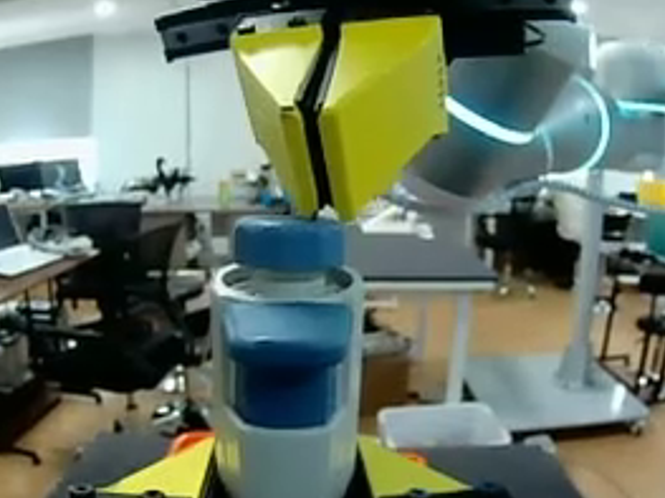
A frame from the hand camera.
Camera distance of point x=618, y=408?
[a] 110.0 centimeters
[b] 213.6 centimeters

b

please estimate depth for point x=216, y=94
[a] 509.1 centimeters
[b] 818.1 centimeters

a

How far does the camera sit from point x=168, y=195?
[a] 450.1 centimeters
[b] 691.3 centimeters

a

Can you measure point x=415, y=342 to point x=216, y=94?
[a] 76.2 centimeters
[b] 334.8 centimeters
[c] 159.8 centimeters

b

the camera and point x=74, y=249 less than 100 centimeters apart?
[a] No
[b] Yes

a

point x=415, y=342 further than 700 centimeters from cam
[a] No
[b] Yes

a

